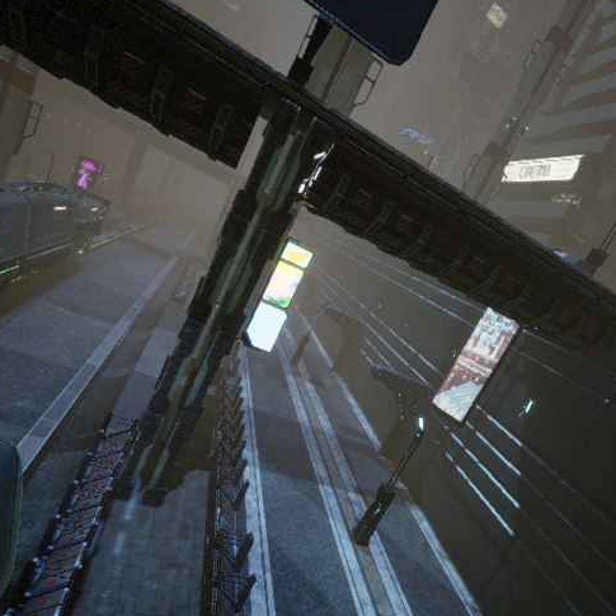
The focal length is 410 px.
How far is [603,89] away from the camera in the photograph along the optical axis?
35753 mm

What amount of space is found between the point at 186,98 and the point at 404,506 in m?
18.5

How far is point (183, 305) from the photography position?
108ft

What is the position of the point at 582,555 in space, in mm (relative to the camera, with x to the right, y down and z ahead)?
(8683, 7837, 11709)

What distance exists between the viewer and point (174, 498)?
13.2m

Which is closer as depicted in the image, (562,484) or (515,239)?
(515,239)

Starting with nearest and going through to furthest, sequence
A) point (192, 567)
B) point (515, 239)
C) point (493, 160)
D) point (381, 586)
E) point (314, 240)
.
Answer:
point (192, 567)
point (515, 239)
point (381, 586)
point (493, 160)
point (314, 240)

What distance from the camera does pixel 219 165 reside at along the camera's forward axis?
61.1m

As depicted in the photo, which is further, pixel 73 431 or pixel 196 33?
pixel 73 431

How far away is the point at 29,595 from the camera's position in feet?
27.8

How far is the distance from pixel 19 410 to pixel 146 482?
6.15 metres

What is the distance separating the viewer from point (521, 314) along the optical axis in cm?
1317

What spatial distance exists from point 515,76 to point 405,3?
62837mm

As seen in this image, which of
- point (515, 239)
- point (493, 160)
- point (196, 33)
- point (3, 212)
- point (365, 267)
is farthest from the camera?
point (365, 267)

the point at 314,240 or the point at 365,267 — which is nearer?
the point at 365,267

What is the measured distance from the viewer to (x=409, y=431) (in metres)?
22.6

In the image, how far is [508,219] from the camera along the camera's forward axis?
41.0 m

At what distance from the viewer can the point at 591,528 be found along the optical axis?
38.7 ft

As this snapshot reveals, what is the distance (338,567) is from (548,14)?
237 ft

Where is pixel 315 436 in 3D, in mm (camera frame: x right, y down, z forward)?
(462, 7021, 21684)

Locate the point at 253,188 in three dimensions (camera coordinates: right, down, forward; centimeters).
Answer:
(-133, -296, 1059)

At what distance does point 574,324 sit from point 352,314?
79.7ft

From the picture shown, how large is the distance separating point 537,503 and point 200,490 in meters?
12.2
